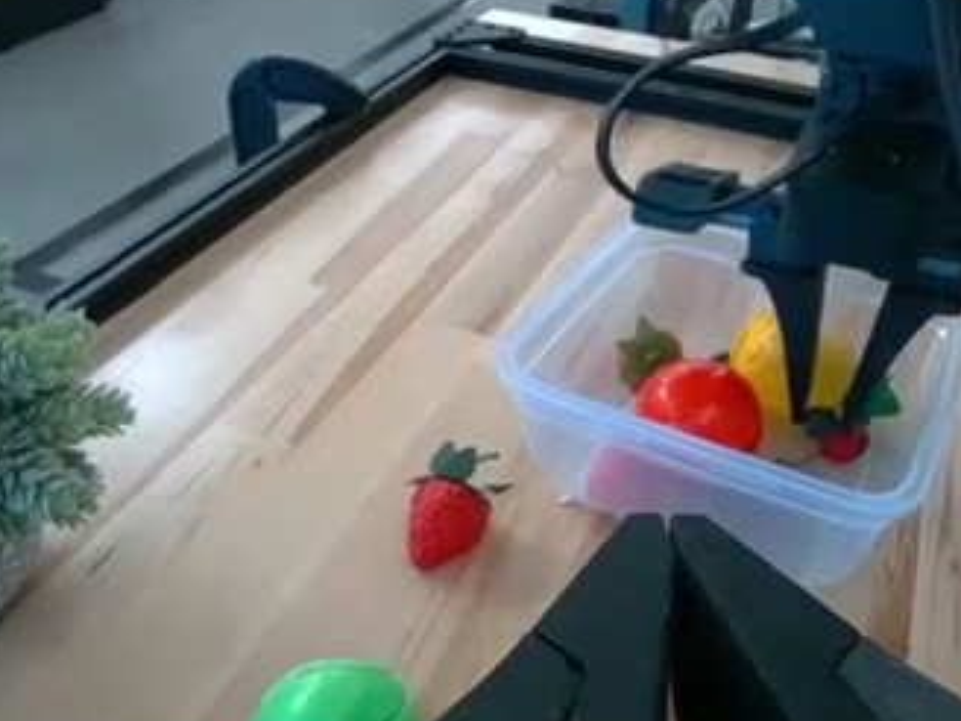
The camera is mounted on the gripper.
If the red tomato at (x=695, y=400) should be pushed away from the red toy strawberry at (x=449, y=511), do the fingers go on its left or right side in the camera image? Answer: Left
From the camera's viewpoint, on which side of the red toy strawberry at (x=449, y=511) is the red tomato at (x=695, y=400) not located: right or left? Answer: Left
